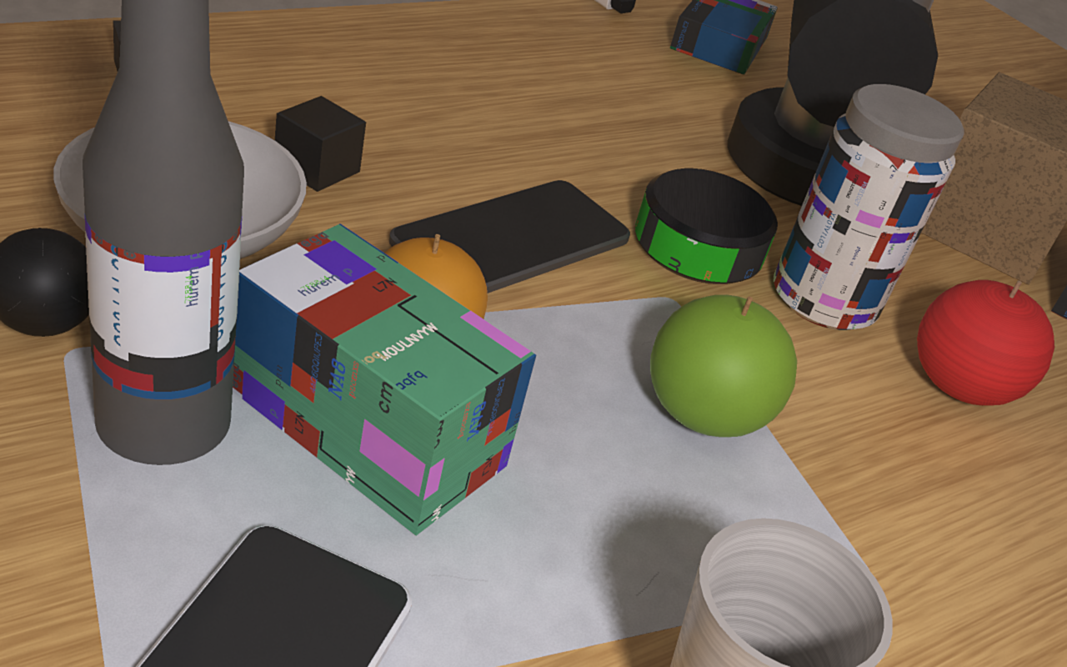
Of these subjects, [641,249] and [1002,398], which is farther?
[641,249]

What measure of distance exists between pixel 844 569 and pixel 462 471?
0.176m

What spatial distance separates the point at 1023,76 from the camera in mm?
1086

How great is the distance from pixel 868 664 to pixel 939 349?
1.014 ft

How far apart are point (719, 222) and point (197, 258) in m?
0.353

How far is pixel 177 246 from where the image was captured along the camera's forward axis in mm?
442

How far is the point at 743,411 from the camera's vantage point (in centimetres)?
56.5

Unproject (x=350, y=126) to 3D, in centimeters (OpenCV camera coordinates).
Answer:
(-11.0, -12.4, 69.7)

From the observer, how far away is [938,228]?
0.806 meters

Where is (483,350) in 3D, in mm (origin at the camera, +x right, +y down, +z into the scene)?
(-22, 7, 506)

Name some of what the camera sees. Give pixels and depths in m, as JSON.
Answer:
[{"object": "jar", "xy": [867, 206], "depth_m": 0.643}, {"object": "phone", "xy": [523, 232], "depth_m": 0.700}]

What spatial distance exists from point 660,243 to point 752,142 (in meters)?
0.151

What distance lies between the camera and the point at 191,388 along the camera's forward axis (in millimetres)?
492

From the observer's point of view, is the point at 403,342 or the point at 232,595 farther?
the point at 403,342

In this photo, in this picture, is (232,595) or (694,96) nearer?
(232,595)

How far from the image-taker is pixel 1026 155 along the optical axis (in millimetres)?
751

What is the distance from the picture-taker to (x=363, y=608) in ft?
1.532

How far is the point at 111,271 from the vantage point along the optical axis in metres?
0.451
